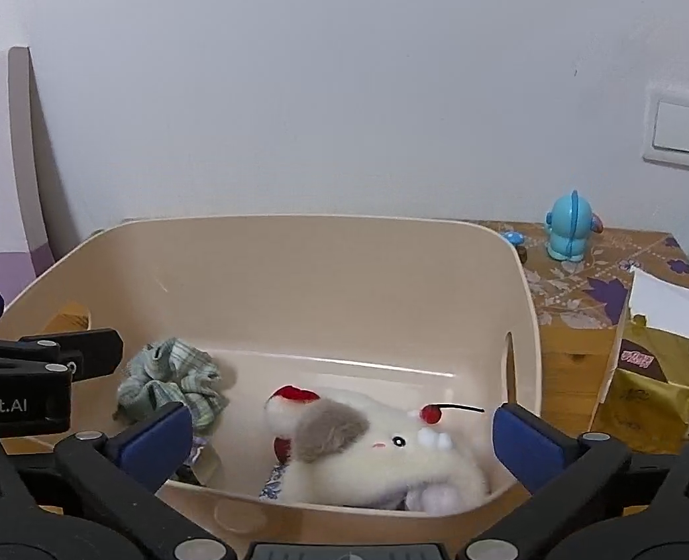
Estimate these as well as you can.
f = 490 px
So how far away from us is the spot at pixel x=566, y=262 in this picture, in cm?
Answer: 46.9
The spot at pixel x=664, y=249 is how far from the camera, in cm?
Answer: 47.6
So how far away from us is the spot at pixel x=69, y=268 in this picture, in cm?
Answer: 31.5
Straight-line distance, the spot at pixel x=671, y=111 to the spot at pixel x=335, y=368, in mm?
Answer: 453
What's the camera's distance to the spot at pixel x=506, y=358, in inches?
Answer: 10.3
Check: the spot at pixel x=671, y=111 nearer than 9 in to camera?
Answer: no
